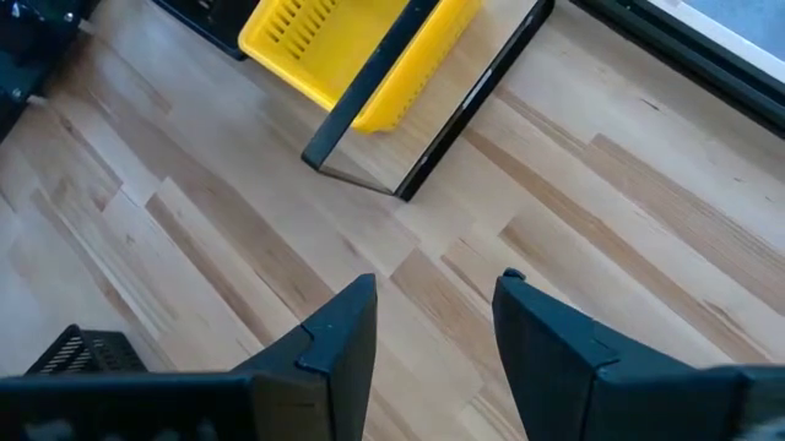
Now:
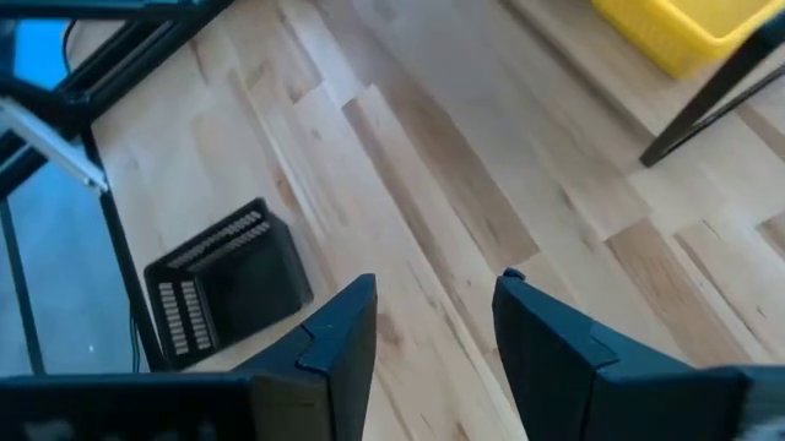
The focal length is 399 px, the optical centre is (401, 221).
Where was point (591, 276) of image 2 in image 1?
[386, 311]
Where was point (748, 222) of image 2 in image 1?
[492, 232]
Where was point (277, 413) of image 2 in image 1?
on the gripper
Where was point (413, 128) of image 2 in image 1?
[211, 211]
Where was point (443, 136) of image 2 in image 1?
[238, 213]
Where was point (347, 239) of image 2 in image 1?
[181, 332]
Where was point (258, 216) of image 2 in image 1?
[79, 341]
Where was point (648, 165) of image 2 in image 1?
[407, 200]
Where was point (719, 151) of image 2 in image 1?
[458, 173]
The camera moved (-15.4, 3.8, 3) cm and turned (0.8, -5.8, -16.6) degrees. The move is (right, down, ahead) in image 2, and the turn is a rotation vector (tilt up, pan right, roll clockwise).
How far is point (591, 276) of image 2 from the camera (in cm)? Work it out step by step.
In image 1: (386, 311)
Lens distortion: small
Without the rotation = (386, 311) rotated by (-0.8, 5.8, 16.6) degrees = (400, 314)
Shift in x = 400 - 591 = -191 px
Pixels from centre = 400 - 401 = -1 px
Depth = (focal length × move right - pixels from centre × move ahead) / shift = (399 × (-15.4) - (-1) × 3) / (-191) = (-6144.6 - (-3)) / (-191) = -6141.6 / (-191) = 32.2 cm
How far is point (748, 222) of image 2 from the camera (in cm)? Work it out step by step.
In image 1: (492, 232)
Lens distortion: small
Without the rotation = (492, 232) rotated by (-0.8, 5.8, 16.6) degrees = (527, 270)
Shift in x = 527 - 748 = -221 px
Pixels from centre = 527 - 401 = 126 px
Depth = (focal length × move right - pixels from centre × move ahead) / shift = (399 × (-15.4) - 126 × 3) / (-221) = (-6144.6 - 378) / (-221) = -6522.6 / (-221) = 29.5 cm
